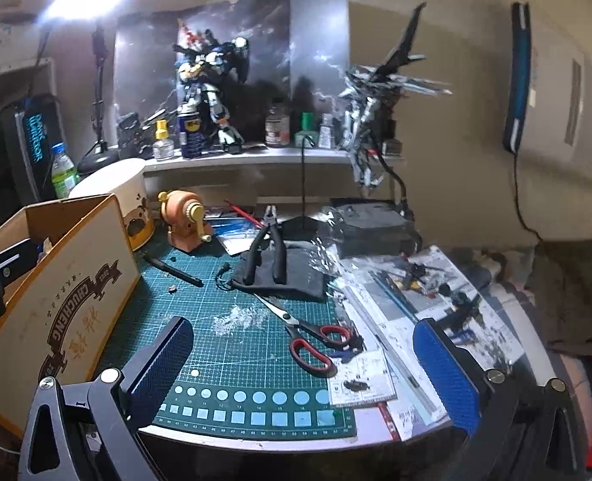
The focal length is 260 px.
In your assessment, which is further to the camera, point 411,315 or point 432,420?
point 411,315

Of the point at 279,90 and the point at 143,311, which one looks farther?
the point at 279,90

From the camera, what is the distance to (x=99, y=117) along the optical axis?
45.7 centimetres

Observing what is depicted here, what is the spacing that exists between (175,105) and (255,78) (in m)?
0.204

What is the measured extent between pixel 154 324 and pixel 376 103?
1.541ft

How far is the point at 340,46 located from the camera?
41.1cm

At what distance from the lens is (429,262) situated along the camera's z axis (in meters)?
0.399

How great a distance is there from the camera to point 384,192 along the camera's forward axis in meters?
0.597

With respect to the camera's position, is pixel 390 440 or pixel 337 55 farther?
pixel 337 55

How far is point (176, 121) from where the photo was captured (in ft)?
1.532

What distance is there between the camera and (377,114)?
45.8 cm

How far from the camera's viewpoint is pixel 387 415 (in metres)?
0.206

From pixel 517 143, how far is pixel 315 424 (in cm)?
79.4

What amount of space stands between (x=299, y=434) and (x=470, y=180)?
782 mm

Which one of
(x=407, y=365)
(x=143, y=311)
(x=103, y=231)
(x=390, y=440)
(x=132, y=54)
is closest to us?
(x=390, y=440)

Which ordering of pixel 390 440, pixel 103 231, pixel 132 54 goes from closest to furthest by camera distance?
pixel 390 440 → pixel 103 231 → pixel 132 54

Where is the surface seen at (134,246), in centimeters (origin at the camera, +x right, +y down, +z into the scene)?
(-30.9, 1.0, 43.6)

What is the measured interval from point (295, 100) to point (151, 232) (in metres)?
0.421

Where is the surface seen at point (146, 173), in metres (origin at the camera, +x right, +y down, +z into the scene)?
(-0.371, -0.166, 0.564)

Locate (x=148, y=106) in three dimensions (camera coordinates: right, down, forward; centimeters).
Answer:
(-34.6, -31.4, 48.9)

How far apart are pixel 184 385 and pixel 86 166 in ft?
1.806

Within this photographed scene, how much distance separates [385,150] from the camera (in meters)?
0.488

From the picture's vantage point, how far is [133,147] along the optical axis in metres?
0.483
